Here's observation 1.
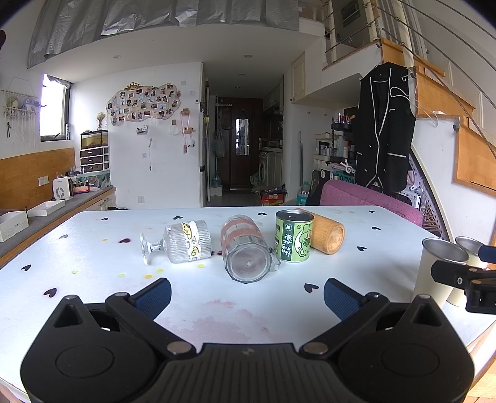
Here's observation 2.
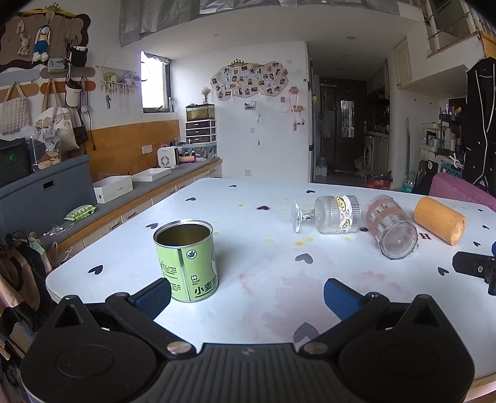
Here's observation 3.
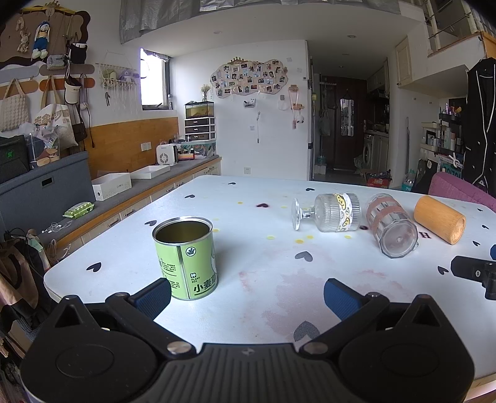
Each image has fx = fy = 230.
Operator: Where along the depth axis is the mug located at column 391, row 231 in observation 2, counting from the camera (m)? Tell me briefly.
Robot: I'd estimate 0.308m.
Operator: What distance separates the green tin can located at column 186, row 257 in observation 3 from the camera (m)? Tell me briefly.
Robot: About 0.241m from the camera.
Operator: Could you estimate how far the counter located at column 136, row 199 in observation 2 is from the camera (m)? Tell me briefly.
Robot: 1.418m or so.
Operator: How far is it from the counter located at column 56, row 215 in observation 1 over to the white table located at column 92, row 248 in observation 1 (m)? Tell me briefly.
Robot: Estimated: 1.398m.
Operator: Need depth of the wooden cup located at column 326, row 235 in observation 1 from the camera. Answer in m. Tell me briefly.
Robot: Roughly 0.419m.
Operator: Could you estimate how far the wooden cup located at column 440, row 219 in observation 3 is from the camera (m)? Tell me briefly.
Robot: I'd say 0.349m.
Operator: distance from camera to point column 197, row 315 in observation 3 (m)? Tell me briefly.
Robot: That's 0.247m.
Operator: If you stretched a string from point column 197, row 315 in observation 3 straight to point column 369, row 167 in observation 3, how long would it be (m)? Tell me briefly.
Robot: Close to 3.830m.
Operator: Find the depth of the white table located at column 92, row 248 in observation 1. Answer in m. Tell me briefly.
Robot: 0.438m, roughly.
